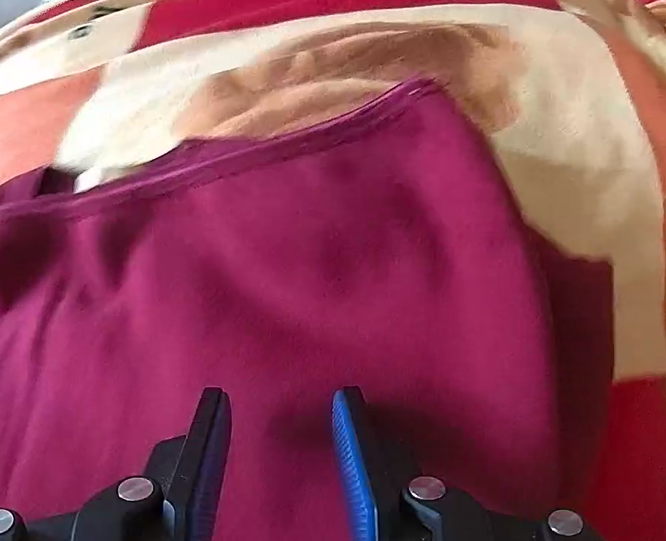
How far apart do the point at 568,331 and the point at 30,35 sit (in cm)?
44.5

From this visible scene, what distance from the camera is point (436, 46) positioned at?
0.213 metres

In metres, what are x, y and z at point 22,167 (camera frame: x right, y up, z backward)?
(-0.183, 0.064, -0.228)

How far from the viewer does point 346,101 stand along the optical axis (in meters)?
0.193

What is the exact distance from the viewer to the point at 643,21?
0.941 ft

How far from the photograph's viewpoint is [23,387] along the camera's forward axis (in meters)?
0.163

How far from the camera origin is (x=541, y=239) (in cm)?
15.4

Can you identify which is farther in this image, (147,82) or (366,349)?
(147,82)

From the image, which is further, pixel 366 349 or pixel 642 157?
pixel 642 157

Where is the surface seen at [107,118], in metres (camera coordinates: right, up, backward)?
(-0.125, 0.087, -0.231)

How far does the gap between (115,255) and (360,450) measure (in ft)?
0.457

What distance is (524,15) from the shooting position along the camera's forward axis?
9.31 inches

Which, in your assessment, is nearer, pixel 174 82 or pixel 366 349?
pixel 366 349

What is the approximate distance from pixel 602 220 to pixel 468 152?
8.5cm

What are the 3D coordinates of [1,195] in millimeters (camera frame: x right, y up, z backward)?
(-189, 45, -217)

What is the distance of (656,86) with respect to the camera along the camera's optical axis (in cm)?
19.8

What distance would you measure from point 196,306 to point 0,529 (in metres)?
0.106

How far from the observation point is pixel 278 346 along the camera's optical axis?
0.468 feet

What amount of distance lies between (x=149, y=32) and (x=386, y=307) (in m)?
0.279

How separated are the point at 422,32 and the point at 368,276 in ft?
0.493

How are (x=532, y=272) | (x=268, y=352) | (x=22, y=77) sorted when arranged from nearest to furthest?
1. (x=532, y=272)
2. (x=268, y=352)
3. (x=22, y=77)

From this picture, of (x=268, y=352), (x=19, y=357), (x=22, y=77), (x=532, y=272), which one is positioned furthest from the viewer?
(x=22, y=77)

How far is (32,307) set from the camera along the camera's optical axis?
0.187 meters
